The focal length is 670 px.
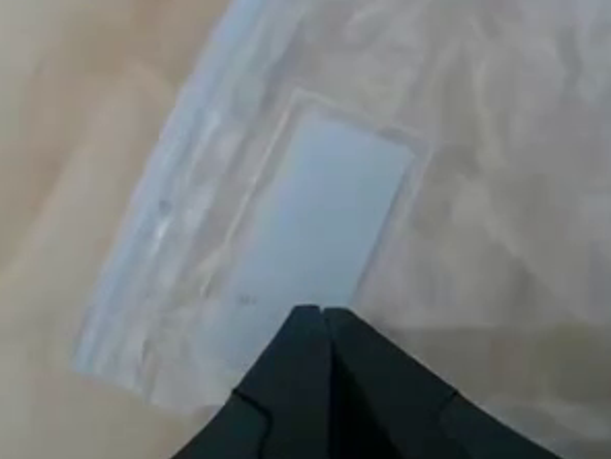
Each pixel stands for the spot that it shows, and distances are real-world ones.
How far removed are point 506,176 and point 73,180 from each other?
0.079 meters

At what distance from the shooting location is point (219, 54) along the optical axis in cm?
12.8

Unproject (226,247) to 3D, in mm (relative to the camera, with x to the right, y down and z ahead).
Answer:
(-14, 3, 117)

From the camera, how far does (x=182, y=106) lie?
0.126 m

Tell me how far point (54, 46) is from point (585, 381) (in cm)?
11.6

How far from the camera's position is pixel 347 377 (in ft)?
0.264

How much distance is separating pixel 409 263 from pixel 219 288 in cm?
3.2

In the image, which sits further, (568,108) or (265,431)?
(568,108)

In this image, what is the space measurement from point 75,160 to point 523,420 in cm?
9.1

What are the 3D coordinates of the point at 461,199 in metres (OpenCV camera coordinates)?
(0.026, -0.005, 0.113)

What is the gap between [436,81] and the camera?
0.118 m

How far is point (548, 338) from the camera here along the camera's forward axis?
0.107 metres

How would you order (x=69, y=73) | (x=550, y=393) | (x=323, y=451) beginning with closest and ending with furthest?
(x=323, y=451), (x=550, y=393), (x=69, y=73)

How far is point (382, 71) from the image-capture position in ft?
0.395

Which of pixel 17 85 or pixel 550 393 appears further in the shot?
pixel 17 85

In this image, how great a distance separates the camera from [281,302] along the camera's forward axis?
11.3cm

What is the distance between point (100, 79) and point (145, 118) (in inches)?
0.55

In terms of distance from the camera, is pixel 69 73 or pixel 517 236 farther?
pixel 69 73

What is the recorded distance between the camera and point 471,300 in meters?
0.109

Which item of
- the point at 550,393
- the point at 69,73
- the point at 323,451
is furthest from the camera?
the point at 69,73

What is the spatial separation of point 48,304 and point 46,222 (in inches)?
0.62

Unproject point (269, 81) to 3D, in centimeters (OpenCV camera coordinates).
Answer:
(-0.7, -2.8, 12.4)

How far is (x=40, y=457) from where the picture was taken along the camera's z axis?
0.112 metres
